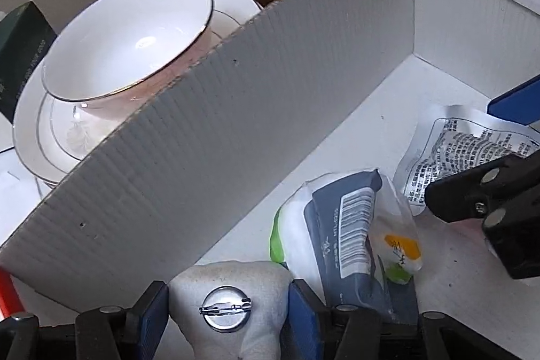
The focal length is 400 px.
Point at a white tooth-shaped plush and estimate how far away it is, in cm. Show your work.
Location: (232, 319)
Edge pixels: (178, 325), (282, 325)
Size in the image = 282 - 178 = 104 px
True size: about 4.0 cm
Distance = focal length * true size / size in the image = 400 * 4.0 / 104 = 15.4 cm
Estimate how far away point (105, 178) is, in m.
0.15
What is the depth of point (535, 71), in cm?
17.4
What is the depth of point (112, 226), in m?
0.17
